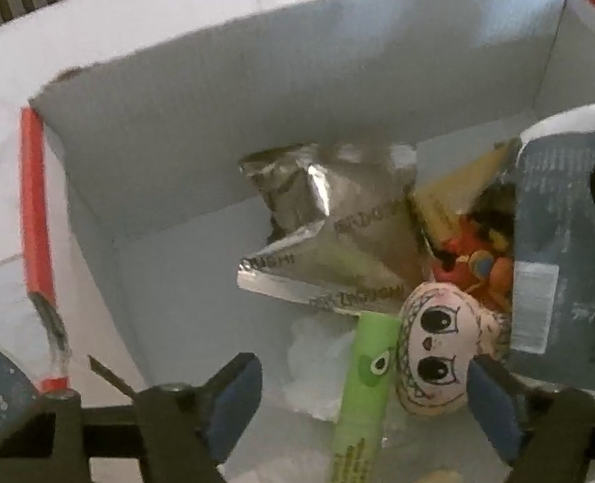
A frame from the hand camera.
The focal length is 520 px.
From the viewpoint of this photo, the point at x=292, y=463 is 19.6 centimeters away.
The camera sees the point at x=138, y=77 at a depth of 18.8 centimeters.
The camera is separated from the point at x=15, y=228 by 29.0 centimeters.
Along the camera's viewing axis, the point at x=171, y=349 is 22.7 centimeters out.
